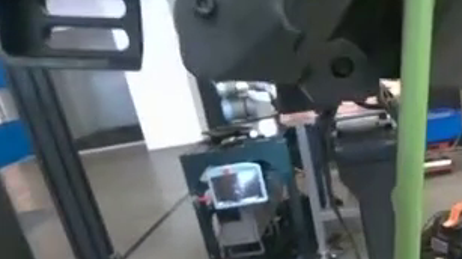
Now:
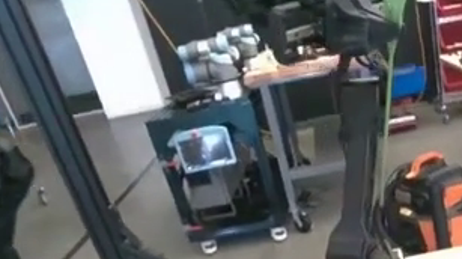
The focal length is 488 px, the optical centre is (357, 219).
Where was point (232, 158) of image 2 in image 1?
[263, 196]
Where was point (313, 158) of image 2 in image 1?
[346, 199]
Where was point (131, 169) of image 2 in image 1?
[164, 201]
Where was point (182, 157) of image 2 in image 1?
[214, 192]
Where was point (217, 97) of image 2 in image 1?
[252, 134]
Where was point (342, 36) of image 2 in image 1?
hidden
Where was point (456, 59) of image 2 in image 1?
out of view
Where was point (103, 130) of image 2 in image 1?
[142, 161]
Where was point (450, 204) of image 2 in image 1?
out of view
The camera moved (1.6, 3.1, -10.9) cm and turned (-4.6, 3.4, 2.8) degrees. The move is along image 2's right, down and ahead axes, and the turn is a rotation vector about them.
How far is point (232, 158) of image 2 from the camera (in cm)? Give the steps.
Same point in image 1: (263, 196)
Lens distortion: small
Without the rotation = (263, 196) rotated by (4.6, -3.4, -2.8) degrees = (230, 161)
Shift in y = 161 - 158 = 3 px, too small to triangulate
Depth: about 273.6 cm
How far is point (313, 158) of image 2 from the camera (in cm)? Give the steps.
Same point in image 1: (346, 199)
Lens distortion: small
Without the rotation = (346, 199) rotated by (4.6, -3.4, -2.8) degrees = (315, 161)
Shift in y = 161 - 158 = 3 px, too small to triangulate
Depth: about 320.1 cm
